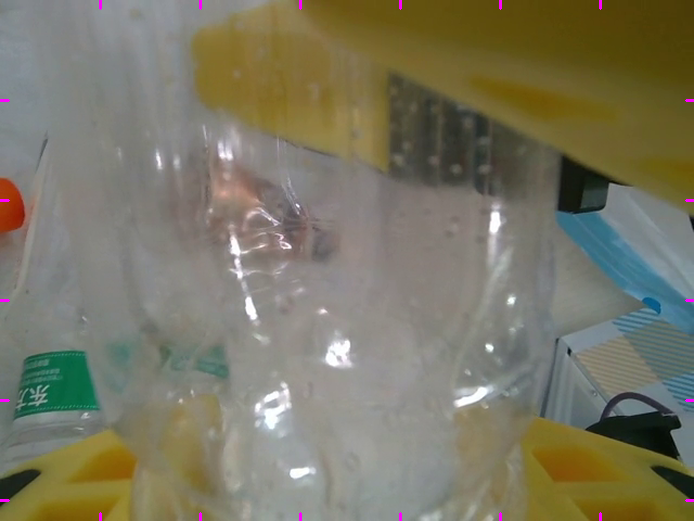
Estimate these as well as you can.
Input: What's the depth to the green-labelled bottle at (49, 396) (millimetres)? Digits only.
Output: 183
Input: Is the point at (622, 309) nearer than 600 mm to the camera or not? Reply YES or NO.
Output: YES
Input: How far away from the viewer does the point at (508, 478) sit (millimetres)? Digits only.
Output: 61
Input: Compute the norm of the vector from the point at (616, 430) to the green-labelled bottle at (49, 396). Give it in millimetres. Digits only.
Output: 408
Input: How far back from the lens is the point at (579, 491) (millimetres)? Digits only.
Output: 57
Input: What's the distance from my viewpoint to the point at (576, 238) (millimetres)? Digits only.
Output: 331
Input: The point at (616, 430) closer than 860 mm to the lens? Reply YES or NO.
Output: YES
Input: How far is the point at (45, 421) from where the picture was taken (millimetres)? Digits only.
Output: 179
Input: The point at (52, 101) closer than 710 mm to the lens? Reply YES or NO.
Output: YES
